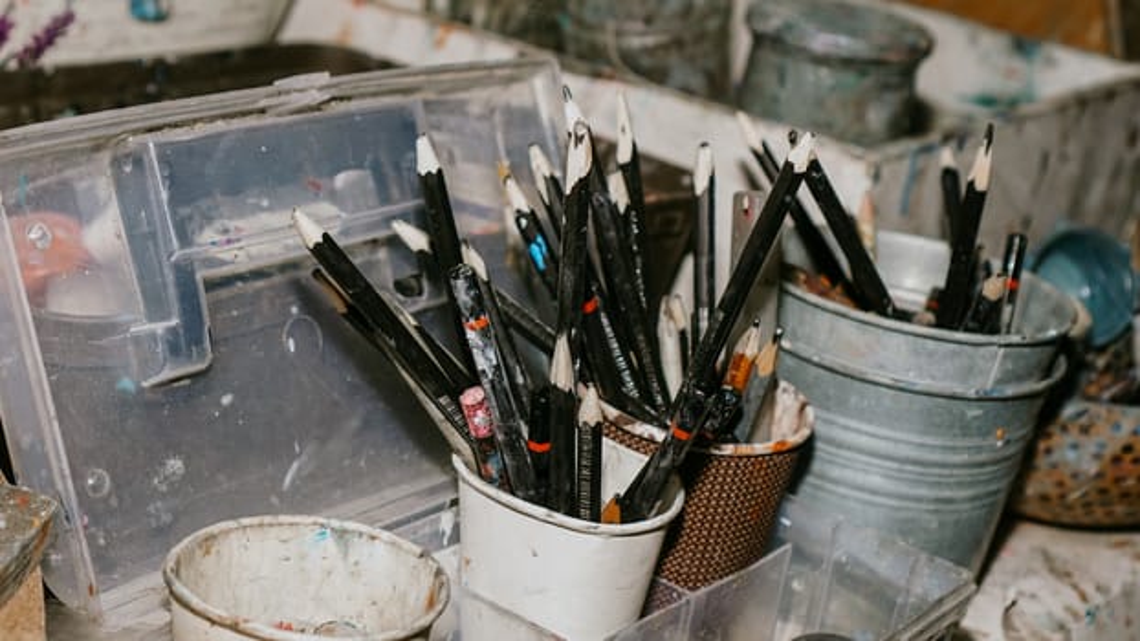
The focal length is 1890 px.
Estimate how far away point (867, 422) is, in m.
0.726
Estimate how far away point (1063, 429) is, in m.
0.796
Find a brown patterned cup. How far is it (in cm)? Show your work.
Pixel: (724, 497)
Endpoints: (647, 610), (798, 392)
Span in pixels = √((798 − 647)² + (610 − 392)²) = 265 px
Actual span ≈ 9.4 cm
Distance from the camera = focal length × actual span / span in pixels = 1890 × 9.4 / 265 = 67.0 cm
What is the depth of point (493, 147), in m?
0.743
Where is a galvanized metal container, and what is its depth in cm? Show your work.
Pixel: (919, 405)
Endpoints: (889, 233), (948, 559)
Span in pixels = √((948 − 889)² + (559 − 233)²) = 331 px
Actual span ≈ 12.8 cm
Distance from the camera = focal length × actual span / span in pixels = 1890 × 12.8 / 331 = 73.1 cm
